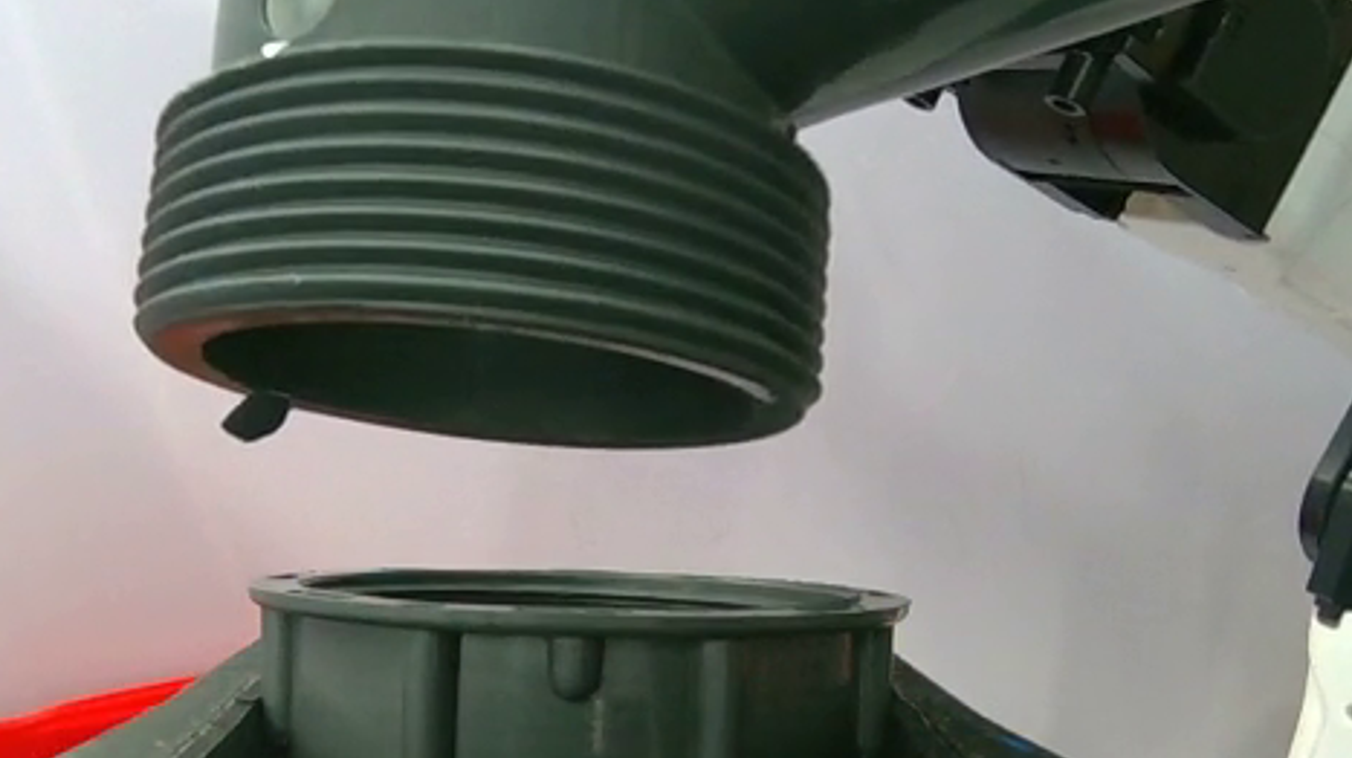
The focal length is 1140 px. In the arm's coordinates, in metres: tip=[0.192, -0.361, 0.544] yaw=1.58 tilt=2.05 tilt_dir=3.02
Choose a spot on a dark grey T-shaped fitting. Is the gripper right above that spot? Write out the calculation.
Dark grey T-shaped fitting: pixel (484, 186)
Spot straight below the gripper: (577, 645)
Error right in the image: about 0.010 m, ignoring height (the point only appears left of the landing spot because of the viewpoint)
Error up in the image: about -0.049 m, ignoring height (the point only appears above the landing spot because of the viewpoint)
Image right, in the arm's axes = (cos(yaw), sin(yaw)) = (cos(1.58), sin(1.58)) = (-0.009, 1.000)
Image up, in the arm's axes = (-sin(yaw), cos(yaw)) = (-1.000, -0.009)
Move = error right * image right + error up * image up = 0.010 * (-0.009, 1.000) + (-0.049) * (-1.000, -0.009) = (0.049, 0.010) m
Goal = tip + move = (0.192, -0.361) + (0.049, 0.010) = (0.241, -0.351) m
Length of the move = sqrt(0.049^2 + 0.010^2) = 0.050 m
Lined up (within 0.02 m)? 0.050 >= 0.02, so no
